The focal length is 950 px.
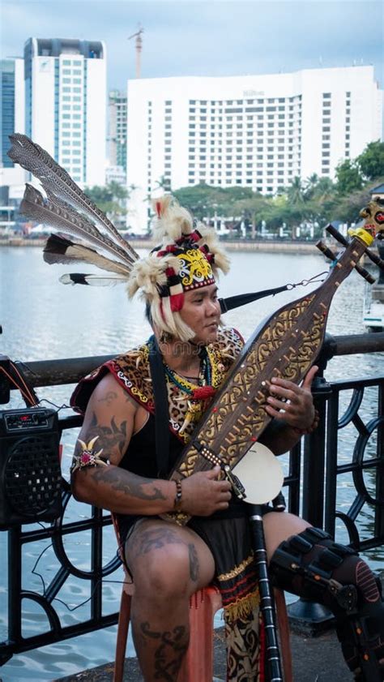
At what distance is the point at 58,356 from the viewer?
107ft

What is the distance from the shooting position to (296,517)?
263 cm

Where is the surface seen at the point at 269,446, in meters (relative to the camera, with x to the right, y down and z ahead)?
(0.23, 0.31, 2.79)

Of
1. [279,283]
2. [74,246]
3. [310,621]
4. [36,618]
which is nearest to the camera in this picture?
[74,246]

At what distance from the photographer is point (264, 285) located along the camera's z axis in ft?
199

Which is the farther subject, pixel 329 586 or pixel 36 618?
pixel 36 618

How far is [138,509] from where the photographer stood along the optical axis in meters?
2.43

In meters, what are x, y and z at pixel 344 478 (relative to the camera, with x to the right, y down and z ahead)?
(1.50, 1.35, 9.34)

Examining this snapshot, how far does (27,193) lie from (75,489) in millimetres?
849

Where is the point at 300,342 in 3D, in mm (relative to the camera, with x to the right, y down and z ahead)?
(307, 5, 2686)

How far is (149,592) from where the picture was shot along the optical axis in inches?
89.3

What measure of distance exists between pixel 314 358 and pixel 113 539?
16.9 feet

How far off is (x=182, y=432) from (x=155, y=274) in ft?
1.43

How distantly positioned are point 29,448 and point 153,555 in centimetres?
42

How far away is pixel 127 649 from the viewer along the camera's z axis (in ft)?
14.3

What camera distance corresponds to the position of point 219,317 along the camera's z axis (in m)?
2.68

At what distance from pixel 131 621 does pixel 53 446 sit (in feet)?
1.57

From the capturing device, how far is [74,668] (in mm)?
4559

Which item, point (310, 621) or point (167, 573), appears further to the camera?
point (310, 621)

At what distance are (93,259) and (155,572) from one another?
3.00ft

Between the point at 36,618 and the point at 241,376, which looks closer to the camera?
the point at 241,376

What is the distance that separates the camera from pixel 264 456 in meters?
2.71

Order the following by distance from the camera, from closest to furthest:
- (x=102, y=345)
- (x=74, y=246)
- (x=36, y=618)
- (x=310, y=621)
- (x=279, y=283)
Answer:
(x=74, y=246) < (x=310, y=621) < (x=36, y=618) < (x=102, y=345) < (x=279, y=283)
